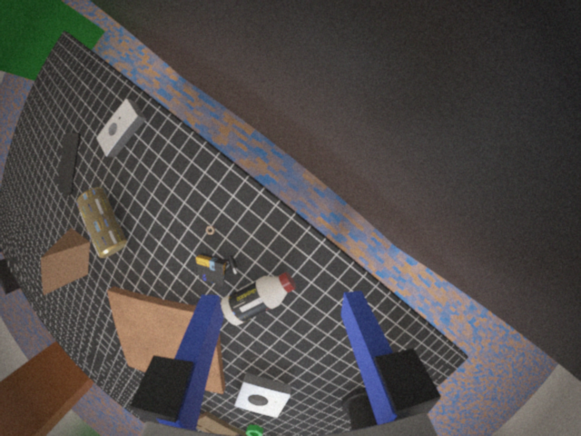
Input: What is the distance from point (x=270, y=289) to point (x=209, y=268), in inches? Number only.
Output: 4.4
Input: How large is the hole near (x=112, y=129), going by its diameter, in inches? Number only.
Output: 1.0
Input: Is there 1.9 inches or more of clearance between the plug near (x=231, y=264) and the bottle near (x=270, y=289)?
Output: no
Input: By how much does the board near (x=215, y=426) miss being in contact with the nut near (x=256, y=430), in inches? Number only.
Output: 0.9
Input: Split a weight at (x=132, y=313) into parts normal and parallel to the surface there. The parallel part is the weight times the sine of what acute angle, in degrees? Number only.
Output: 0
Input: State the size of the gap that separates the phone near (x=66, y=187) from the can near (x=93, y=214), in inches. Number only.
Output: 3.6
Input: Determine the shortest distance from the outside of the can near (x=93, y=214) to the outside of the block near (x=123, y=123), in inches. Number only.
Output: 2.4
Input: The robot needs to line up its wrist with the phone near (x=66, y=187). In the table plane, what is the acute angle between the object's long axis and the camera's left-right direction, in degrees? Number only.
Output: 77
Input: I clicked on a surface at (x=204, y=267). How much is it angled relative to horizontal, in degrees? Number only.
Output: 27
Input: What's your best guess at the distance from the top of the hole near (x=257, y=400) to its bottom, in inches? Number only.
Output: 0.7
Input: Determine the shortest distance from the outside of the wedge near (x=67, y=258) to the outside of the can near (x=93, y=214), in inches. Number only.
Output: 2.6
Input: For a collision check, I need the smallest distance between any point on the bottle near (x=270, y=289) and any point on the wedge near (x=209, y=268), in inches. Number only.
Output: 0.8
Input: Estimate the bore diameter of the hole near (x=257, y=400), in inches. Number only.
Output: 1.8
